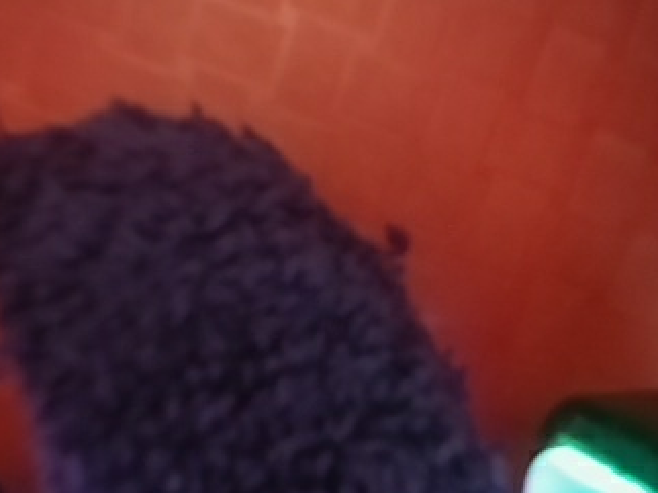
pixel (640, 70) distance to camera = 0.076 metres
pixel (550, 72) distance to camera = 0.076 metres
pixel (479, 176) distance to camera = 0.078 metres
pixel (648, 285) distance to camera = 0.080 metres
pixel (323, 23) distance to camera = 0.073 metres
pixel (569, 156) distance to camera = 0.077 metres
